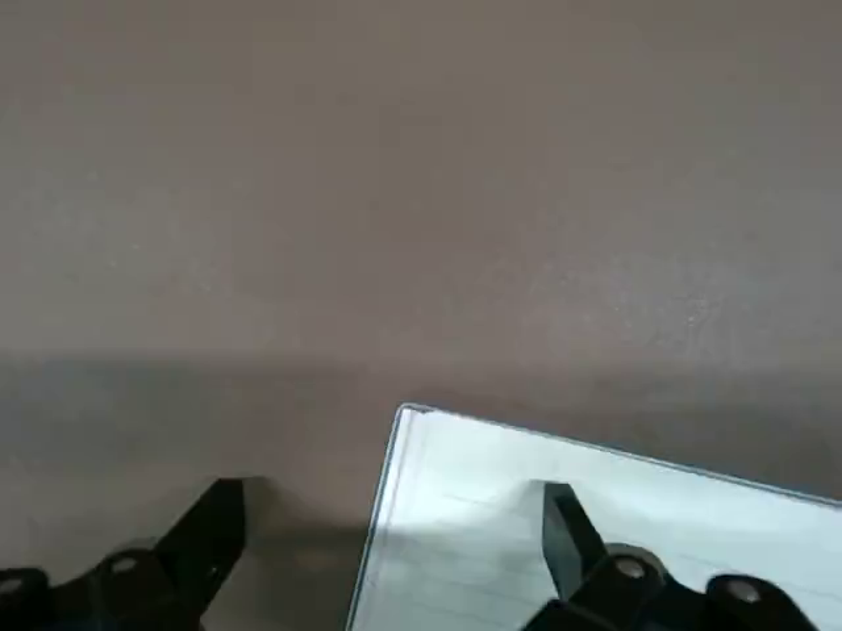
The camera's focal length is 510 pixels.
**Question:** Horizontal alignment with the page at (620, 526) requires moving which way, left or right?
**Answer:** right

